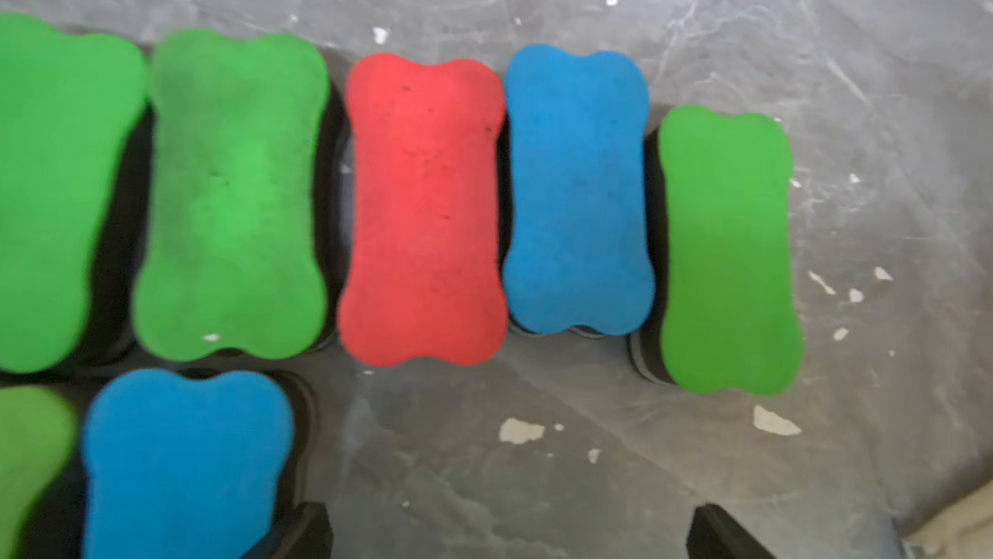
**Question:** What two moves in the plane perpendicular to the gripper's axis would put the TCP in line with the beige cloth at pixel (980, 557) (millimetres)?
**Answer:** 148 mm right and 38 mm down should do it.

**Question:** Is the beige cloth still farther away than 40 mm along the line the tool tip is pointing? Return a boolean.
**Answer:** false

